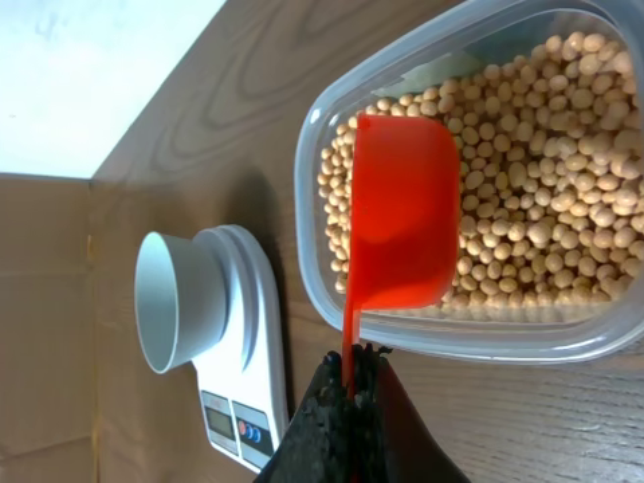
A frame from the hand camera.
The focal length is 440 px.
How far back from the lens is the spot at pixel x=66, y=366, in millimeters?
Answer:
1018 mm
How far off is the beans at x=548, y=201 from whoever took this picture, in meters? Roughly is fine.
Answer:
0.15 m
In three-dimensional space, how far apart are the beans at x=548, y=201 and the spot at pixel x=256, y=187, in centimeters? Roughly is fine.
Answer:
30 cm
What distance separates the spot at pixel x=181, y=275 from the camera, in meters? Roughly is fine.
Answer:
0.34 m
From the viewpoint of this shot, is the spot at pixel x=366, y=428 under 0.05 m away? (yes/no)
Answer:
no
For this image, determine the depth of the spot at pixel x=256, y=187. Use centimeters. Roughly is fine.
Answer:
41 cm
